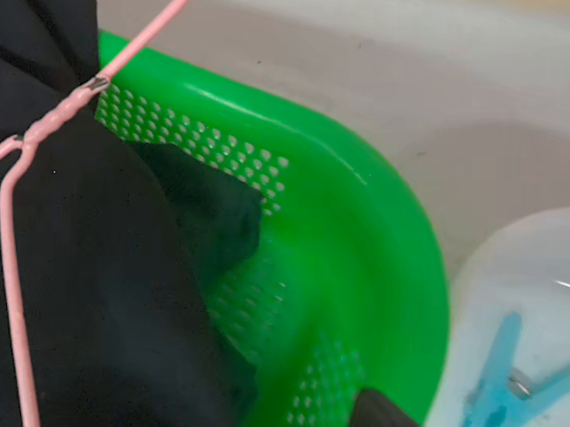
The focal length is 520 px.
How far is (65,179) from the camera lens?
18.5cm

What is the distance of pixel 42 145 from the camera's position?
0.18 meters

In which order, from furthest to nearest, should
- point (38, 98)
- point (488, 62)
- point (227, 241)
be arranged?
point (488, 62)
point (227, 241)
point (38, 98)

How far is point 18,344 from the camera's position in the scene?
0.15 metres

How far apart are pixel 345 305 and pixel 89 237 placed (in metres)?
0.11

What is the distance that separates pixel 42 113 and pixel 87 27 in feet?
0.16

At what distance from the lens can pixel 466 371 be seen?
0.956 feet

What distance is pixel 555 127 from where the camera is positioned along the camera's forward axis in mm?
310

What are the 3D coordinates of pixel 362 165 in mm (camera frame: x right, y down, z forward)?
(25, -17, 208)

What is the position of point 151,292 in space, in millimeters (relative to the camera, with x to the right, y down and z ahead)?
(-53, 30, 206)

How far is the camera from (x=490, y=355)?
292mm

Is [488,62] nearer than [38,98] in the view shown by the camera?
No

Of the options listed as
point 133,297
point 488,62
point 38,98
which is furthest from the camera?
point 488,62

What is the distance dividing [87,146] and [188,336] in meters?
0.08

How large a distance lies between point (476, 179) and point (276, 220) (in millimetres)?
103

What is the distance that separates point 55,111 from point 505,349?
0.23 m

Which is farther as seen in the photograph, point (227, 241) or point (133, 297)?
point (227, 241)

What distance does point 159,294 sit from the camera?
0.682 feet

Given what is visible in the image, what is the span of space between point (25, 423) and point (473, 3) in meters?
0.30

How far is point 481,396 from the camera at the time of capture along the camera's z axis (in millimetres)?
286

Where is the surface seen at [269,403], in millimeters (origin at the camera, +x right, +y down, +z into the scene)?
(-12, 83, 274)

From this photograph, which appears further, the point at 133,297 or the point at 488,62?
the point at 488,62

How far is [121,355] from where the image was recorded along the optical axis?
0.20m
